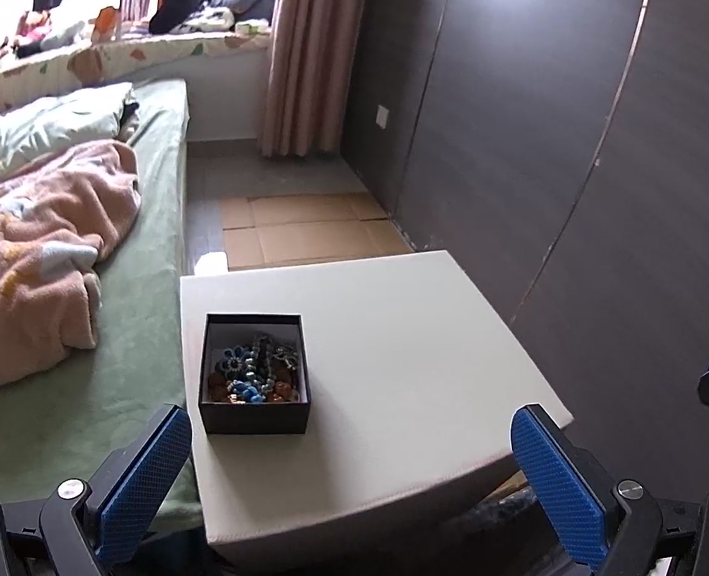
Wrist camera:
Tell me how far into the scene the spot at pixel (442, 473) sits, measured from the camera. Answer in centimeters. No need to be exact. Say it as you would aloud. Answer: thirty-five centimetres
how far the spot at pixel (370, 104) from the spot at pixel (300, 288)
Answer in centimeters. No need to be exact. Say it as you would aloud. Answer: one hundred thirty-eight centimetres
depth from camera for the black box
Answer in centimeters. No need to be exact. Say it as you would aloud. Answer: thirty-three centimetres
